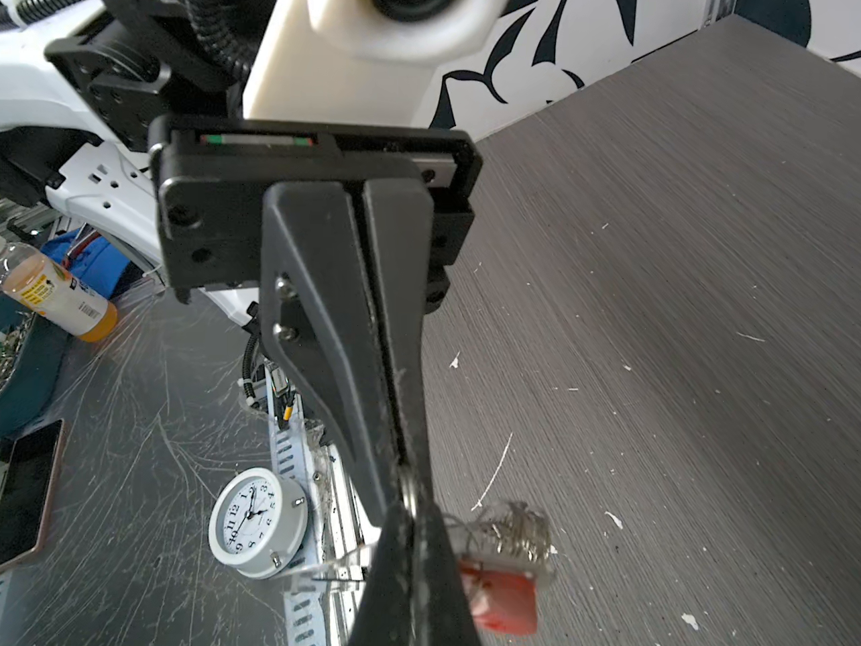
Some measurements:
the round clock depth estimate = 431 mm.
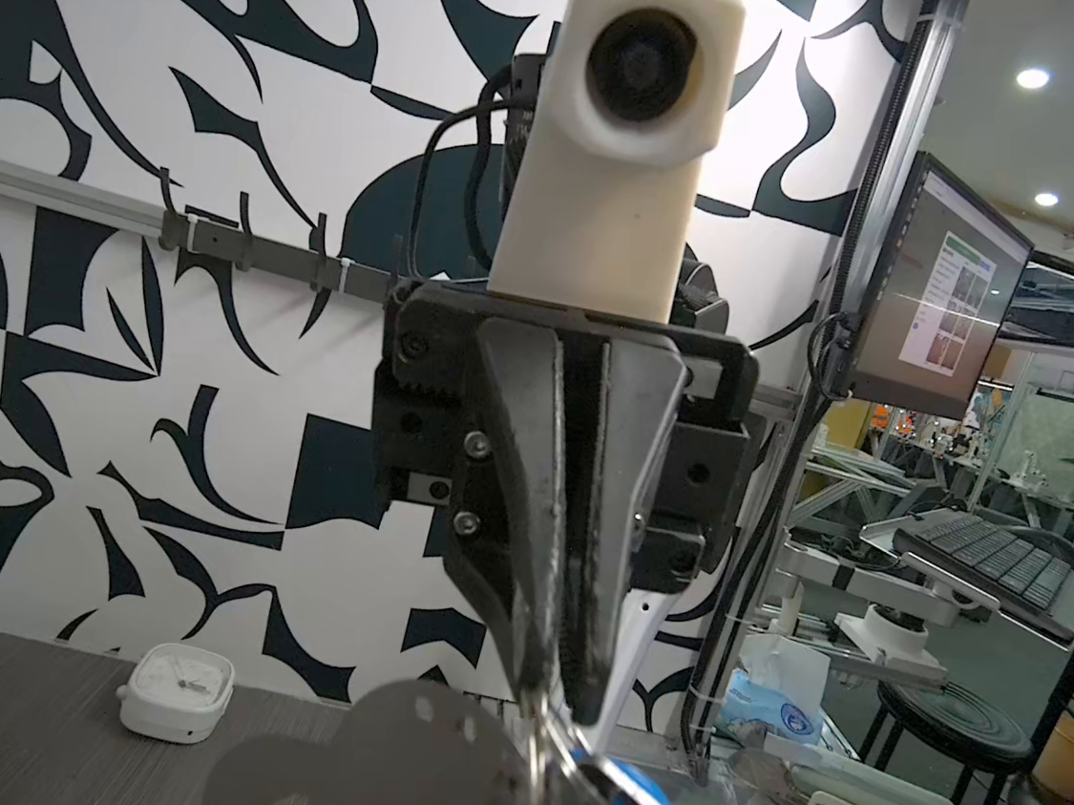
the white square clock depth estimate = 628 mm.
